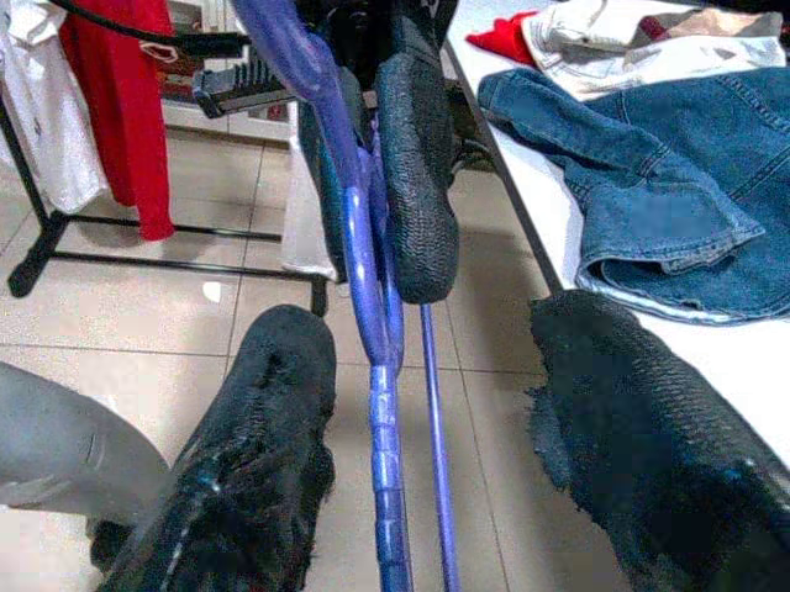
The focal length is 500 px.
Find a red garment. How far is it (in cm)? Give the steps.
Location: (506, 42)
Edges: (468, 35), (524, 38)
Apparent size = √((524 − 468)² + (38 − 35)²) = 56 px
Actual size ≈ 8.2 cm
Depth = focal length × actual size ÷ apparent size = 500 × 8.2 ÷ 56 = 73.2 cm
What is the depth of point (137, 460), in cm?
50.9
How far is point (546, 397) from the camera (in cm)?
9.3
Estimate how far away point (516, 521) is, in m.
0.983
